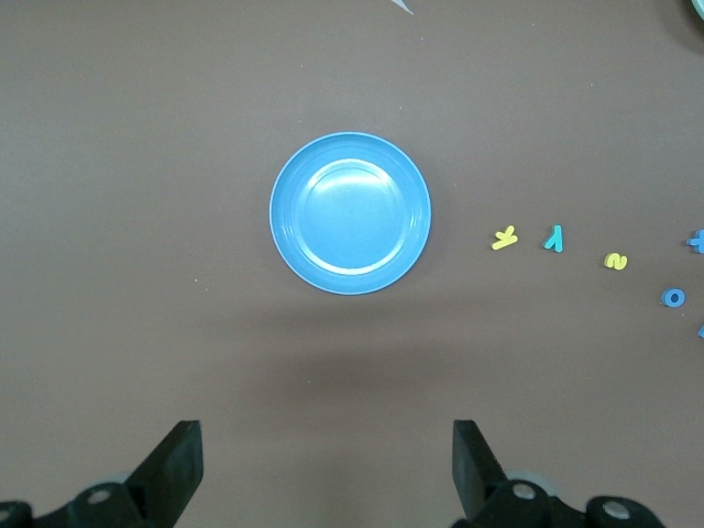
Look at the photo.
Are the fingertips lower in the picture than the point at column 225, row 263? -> yes
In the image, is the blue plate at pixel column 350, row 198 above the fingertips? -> yes
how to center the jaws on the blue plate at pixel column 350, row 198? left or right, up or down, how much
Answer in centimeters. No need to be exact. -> right by 0 / up by 12
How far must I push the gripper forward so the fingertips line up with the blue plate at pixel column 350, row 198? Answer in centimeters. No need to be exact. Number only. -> 38
